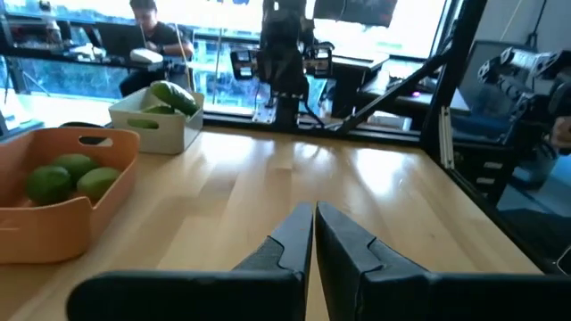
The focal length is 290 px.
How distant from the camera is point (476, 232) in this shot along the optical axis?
0.422 metres

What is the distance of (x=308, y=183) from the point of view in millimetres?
501

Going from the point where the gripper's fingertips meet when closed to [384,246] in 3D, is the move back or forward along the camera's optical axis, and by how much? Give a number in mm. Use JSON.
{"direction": "back", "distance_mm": 40}

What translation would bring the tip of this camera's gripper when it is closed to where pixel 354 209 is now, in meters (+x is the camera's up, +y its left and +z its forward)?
(-0.051, -0.092, 0.334)

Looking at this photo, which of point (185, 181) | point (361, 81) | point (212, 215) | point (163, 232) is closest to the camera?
point (163, 232)

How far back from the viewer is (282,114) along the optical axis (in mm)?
701

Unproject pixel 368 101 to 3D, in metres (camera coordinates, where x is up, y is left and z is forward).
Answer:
(0.204, -0.265, 0.946)

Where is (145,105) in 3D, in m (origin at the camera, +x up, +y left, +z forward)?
(0.132, 0.326, 0.658)

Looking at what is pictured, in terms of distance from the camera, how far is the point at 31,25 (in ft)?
6.219

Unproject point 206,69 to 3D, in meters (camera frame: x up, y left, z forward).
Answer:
(0.995, 0.861, 3.040)

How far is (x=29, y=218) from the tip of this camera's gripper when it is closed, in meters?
0.283

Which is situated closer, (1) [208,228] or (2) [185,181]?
(1) [208,228]

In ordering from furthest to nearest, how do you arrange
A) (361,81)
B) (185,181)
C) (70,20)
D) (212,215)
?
(70,20)
(361,81)
(185,181)
(212,215)

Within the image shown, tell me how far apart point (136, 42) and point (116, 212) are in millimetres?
2114

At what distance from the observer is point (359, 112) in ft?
2.253

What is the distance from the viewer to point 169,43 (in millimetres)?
2251

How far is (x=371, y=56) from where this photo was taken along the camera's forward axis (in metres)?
1.142

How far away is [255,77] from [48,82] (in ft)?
12.881

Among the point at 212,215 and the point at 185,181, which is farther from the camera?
the point at 185,181

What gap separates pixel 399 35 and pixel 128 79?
2690 mm

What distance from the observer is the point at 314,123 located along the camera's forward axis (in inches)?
29.23

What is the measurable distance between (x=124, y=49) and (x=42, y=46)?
462mm

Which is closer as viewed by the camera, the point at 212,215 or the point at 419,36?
the point at 212,215

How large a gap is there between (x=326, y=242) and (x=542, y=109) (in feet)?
2.735

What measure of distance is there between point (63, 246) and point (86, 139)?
203 mm

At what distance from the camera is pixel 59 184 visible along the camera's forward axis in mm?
359

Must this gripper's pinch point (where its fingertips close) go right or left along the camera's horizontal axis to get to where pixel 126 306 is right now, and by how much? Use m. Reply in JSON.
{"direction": "left", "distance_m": 0.031}
